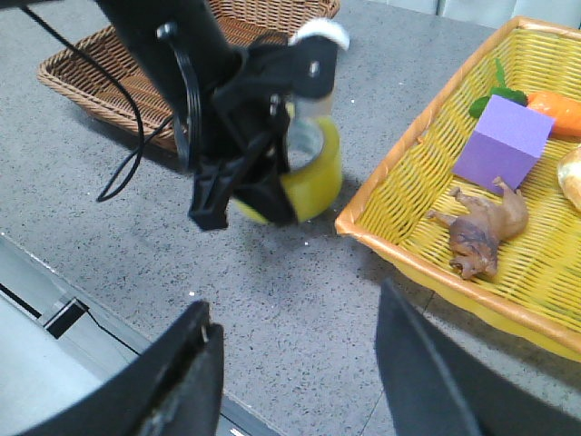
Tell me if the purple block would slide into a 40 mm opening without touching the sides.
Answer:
no
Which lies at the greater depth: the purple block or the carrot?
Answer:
the carrot
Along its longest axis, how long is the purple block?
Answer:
about 80 mm
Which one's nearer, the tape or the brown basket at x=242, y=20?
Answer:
the tape
